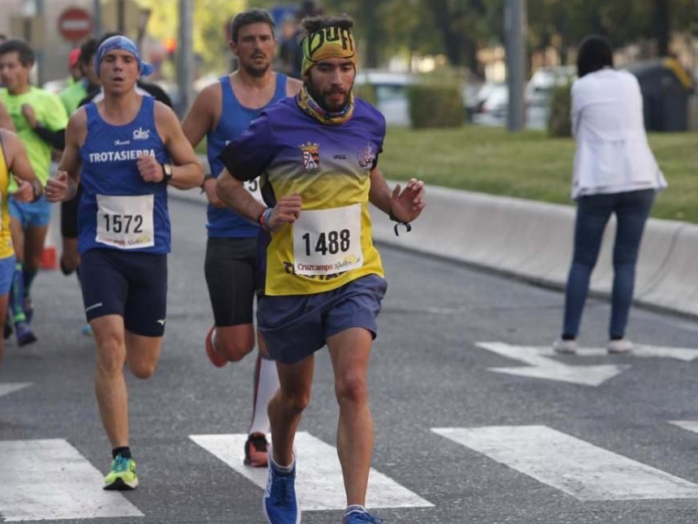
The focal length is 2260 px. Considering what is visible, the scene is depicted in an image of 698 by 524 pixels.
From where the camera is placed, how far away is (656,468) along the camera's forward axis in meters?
9.33

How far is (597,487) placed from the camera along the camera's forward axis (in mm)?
8872

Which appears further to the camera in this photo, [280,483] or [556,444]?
[556,444]

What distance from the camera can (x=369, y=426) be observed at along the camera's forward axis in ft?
24.0

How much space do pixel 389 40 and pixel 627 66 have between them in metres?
25.9

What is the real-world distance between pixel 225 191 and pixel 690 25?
51975 millimetres

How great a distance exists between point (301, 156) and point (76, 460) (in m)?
2.62

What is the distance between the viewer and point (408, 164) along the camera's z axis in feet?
97.0

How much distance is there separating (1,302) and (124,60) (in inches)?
81.9

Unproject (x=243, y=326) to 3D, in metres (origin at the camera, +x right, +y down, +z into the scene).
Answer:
(-0.44, 0.27, 9.51)

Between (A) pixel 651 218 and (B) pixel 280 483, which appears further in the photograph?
(A) pixel 651 218

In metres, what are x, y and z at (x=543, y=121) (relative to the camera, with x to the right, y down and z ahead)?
(4.28, -3.10, 49.74)

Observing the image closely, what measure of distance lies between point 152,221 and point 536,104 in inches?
1611

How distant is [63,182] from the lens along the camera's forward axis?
9271 mm

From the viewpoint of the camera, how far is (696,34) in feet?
165

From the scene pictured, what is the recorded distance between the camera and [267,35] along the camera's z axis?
9257 mm

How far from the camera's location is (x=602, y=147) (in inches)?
523

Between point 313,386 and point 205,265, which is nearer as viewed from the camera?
point 205,265

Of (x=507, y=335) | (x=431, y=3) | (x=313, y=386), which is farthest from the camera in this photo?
(x=431, y=3)

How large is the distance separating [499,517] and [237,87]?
2.32 m

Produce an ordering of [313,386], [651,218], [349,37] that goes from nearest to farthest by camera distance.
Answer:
1. [349,37]
2. [313,386]
3. [651,218]

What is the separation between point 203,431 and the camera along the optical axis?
34.5 ft

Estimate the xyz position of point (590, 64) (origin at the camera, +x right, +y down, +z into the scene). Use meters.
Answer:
(1.44, -1.18, 13.46)
